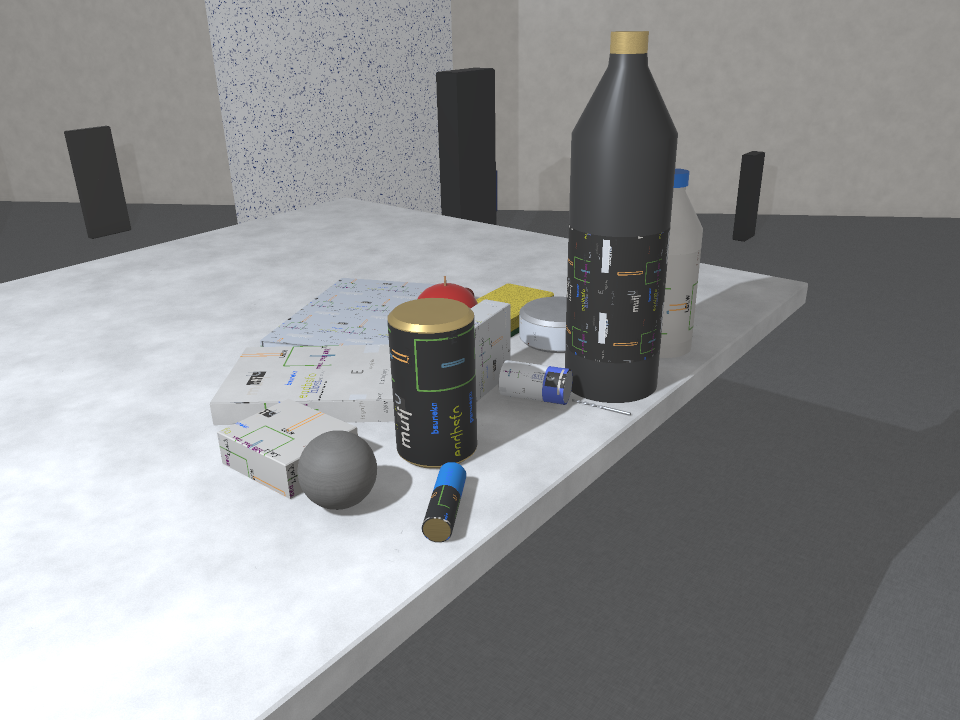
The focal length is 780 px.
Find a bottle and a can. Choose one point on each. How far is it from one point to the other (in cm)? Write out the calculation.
Bottle: at (619, 229), depth ≈ 64.8 cm
Can: at (433, 381), depth ≈ 58.3 cm
Offset across the image ≈ 19.4 cm
Depth offset = 64.8 - 58.3 = 6.5 cm
Distance = sqrt(offset across the image^2 + depth offset^2) = sqrt(19.4^2 + 6.5^2) = 20.5 cm
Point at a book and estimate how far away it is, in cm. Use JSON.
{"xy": [309, 382], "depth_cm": 71.5}
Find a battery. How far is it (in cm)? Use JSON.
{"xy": [444, 503], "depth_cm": 54.0}
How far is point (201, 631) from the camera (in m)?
0.462
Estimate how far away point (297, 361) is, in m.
0.758
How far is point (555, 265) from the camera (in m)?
1.092
